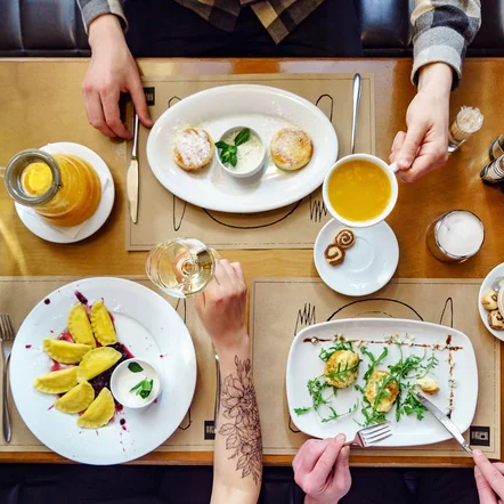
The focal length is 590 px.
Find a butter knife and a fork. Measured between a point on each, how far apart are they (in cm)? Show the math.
Butter knife: at (133, 175), depth ≈ 100.3 cm
Fork: at (6, 356), depth ≈ 98.7 cm
Gap across the image ≈ 36.8 cm
Depth gap = 100.3 - 98.7 = 1.6 cm
Straight-line distance = sqrt(gap across the image^2 + depth gap^2) = sqrt(36.8^2 + 1.6^2) = 36.8 cm
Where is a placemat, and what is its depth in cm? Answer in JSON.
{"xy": [258, 225], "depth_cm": 100.4}
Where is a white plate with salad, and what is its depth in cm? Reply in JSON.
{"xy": [380, 378], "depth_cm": 98.5}
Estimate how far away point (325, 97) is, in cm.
101.3
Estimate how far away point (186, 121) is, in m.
1.009
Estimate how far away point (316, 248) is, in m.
0.984
